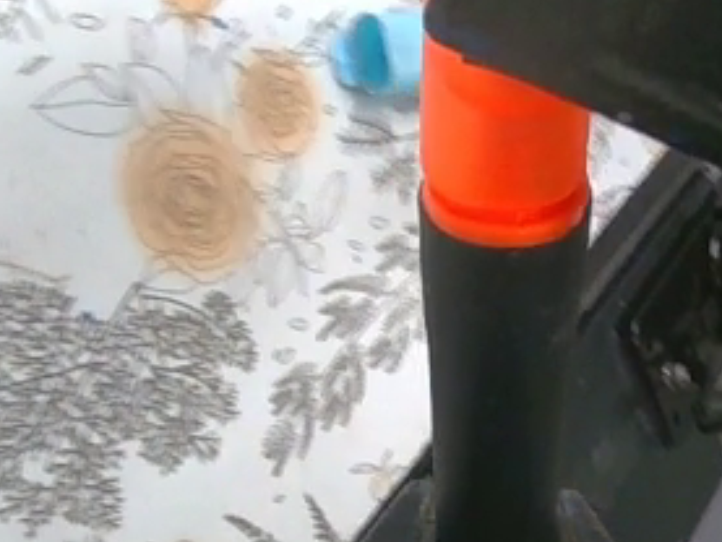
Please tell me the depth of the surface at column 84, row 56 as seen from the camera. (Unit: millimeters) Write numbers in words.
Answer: two hundred fifty-five millimetres
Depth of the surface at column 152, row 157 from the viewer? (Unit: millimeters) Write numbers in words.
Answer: two hundred sixty-four millimetres
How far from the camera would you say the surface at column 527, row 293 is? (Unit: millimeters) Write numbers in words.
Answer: ninety-two millimetres
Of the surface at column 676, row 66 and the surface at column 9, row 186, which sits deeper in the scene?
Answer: the surface at column 9, row 186
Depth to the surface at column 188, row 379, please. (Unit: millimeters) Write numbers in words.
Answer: two hundred sixty-four millimetres
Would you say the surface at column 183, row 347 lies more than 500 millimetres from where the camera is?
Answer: no
